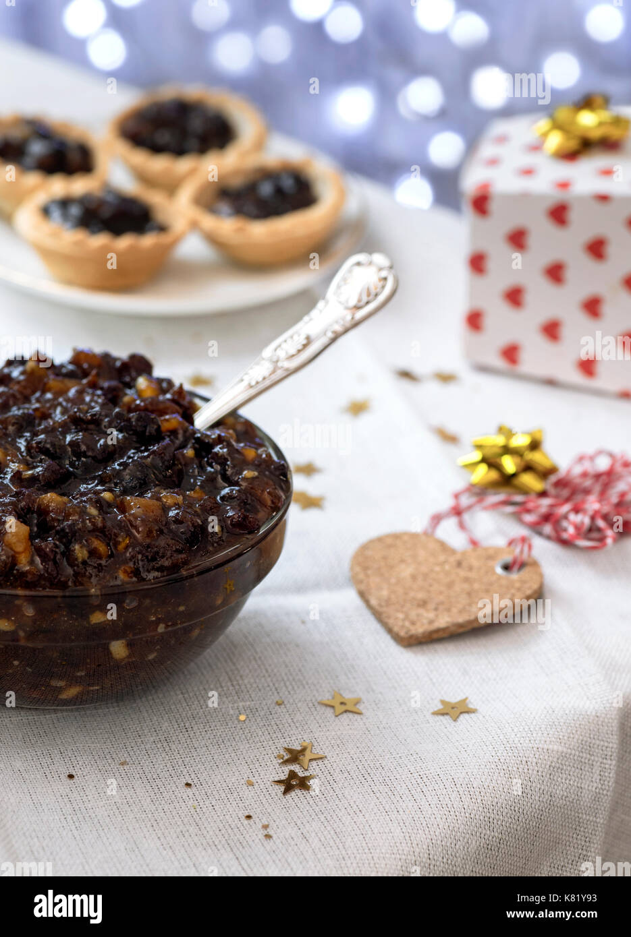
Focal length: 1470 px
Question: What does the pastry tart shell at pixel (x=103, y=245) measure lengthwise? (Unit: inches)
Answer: Maybe 3 in.

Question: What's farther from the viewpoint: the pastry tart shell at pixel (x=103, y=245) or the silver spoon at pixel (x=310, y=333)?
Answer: It's the pastry tart shell.

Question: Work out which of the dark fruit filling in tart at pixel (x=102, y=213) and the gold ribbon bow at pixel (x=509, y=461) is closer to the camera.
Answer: The gold ribbon bow is the nearer one.

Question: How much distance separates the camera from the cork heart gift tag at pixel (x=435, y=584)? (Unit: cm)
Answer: Its depth is about 48 cm.

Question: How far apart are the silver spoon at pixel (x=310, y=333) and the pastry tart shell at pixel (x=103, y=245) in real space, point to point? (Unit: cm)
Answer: 16 cm or so.

